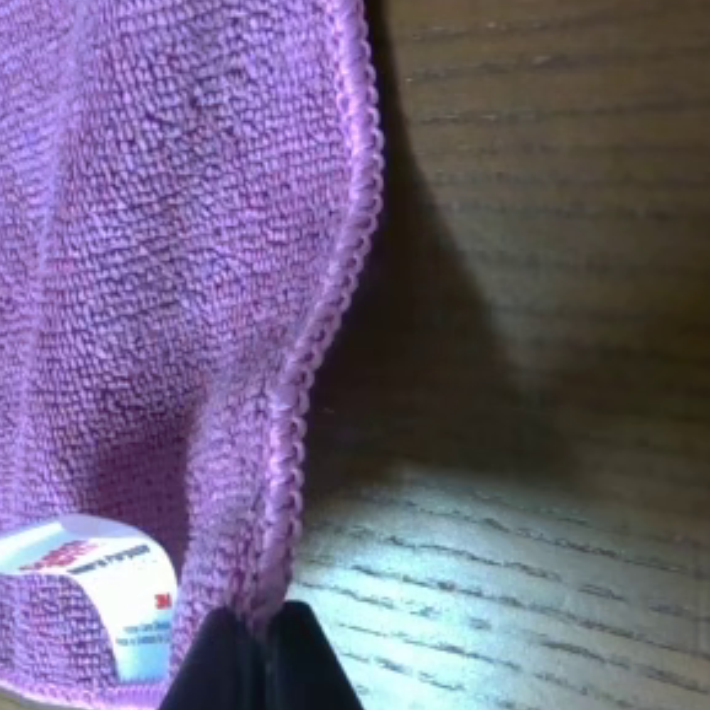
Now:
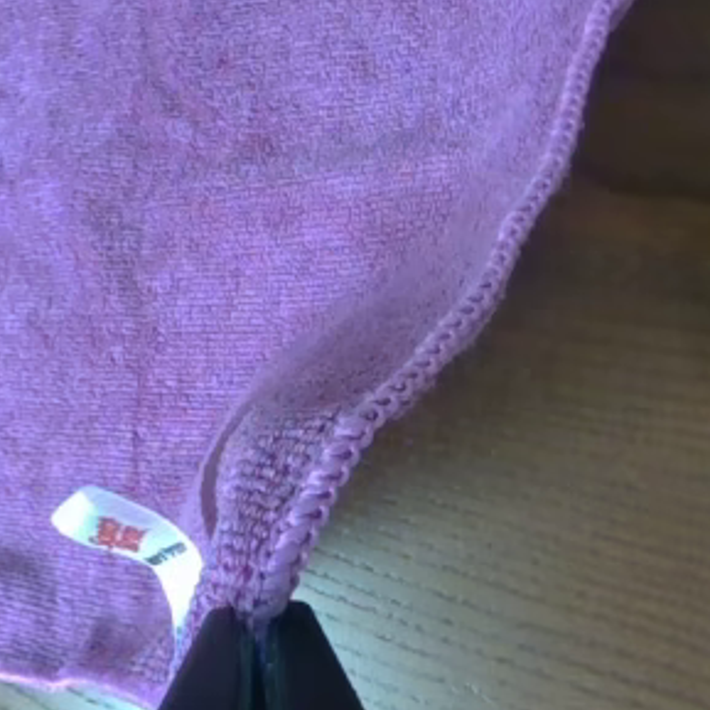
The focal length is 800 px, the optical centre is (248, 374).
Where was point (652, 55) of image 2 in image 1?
out of view
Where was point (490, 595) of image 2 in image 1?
hidden
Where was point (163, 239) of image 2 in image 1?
out of view
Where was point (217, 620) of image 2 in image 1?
on the gripper
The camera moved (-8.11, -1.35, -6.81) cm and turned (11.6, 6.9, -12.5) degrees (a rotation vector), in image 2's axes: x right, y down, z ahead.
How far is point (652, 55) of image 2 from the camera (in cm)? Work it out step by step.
In image 1: out of view, so can't triangulate
Estimated depth ≈ 17.8 cm
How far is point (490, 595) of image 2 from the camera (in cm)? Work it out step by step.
In image 1: hidden, so can't triangulate
Estimated depth ≈ 18.8 cm
